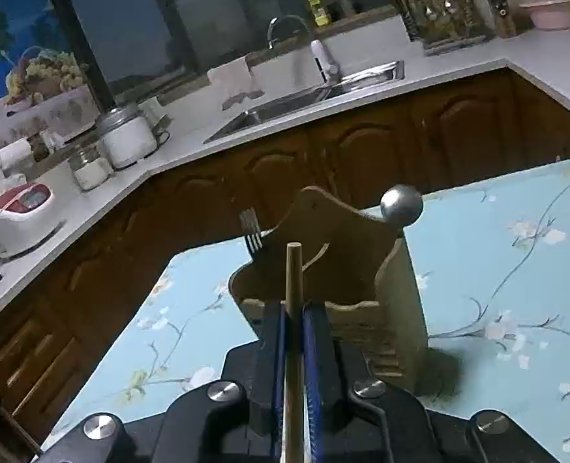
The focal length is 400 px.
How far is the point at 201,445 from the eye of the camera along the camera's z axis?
0.06 metres

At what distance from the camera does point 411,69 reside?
4.285 feet

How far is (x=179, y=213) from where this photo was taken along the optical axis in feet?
5.50

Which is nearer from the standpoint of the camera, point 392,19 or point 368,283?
point 368,283

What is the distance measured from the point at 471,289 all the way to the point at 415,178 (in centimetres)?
97.8

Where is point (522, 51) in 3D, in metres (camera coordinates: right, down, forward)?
(0.753, -0.556, 1.014)

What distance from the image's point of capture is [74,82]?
2.08m

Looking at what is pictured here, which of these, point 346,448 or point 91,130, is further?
point 91,130

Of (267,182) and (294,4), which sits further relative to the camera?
(294,4)

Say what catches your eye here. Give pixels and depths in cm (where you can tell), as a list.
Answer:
- wooden chopstick (293, 347)
- spoon (400, 204): 31.3 cm
- fork (252, 230)

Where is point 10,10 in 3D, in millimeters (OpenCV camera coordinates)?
(-1584, -1235, 1637)

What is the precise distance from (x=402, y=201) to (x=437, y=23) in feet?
4.49

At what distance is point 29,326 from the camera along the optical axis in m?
1.00

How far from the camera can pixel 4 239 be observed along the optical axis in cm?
117.0

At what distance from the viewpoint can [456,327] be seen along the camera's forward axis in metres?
0.37

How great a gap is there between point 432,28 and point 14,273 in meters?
1.74

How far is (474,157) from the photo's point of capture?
1.22 metres

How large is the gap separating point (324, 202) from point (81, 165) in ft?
5.89
